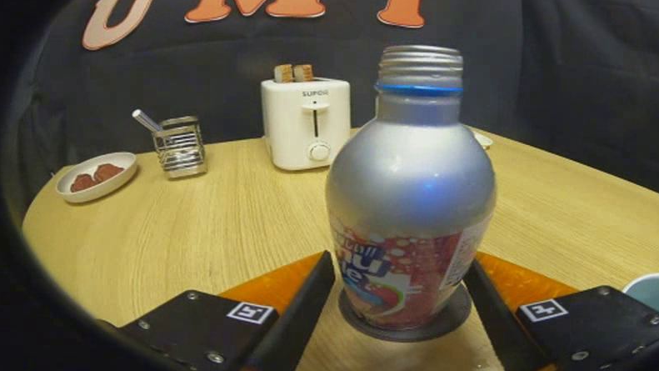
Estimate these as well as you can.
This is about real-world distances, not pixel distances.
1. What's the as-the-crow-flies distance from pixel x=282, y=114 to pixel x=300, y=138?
43 millimetres
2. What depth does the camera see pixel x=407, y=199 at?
80 millimetres
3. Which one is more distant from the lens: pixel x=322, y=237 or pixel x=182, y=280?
Pixel x=322, y=237
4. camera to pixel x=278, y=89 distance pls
326 millimetres
